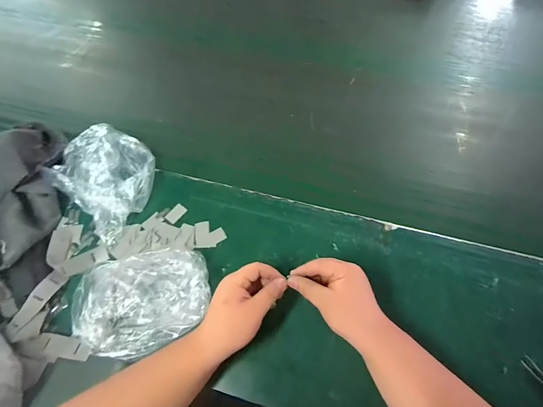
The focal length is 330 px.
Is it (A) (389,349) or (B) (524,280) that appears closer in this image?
(A) (389,349)

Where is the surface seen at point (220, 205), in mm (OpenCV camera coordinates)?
(-85, 2, 572)

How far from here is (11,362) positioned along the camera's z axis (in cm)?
47.7

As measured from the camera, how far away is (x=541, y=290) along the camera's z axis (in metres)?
0.451

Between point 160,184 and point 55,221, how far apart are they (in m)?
0.183

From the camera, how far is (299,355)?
1.491 ft

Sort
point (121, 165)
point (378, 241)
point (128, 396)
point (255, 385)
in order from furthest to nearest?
point (121, 165)
point (378, 241)
point (255, 385)
point (128, 396)

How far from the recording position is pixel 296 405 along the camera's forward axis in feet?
1.419

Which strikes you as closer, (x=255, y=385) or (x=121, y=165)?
(x=255, y=385)

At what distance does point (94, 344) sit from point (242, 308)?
21.5 centimetres

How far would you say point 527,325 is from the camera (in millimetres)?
424

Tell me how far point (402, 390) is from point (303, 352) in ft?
0.427

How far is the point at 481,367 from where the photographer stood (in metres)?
0.427

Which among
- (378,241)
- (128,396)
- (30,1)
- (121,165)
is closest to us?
(128,396)

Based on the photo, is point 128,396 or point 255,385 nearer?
point 128,396

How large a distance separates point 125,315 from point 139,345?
0.051 metres

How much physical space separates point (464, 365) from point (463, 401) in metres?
0.081

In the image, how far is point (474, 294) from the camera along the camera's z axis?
46.3 cm

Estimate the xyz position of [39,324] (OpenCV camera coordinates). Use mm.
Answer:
(-326, 170, 508)

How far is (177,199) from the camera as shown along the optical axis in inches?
23.34

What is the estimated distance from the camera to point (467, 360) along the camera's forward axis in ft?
1.431

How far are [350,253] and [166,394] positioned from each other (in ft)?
0.994

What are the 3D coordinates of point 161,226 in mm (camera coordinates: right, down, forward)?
(-181, 36, 570)
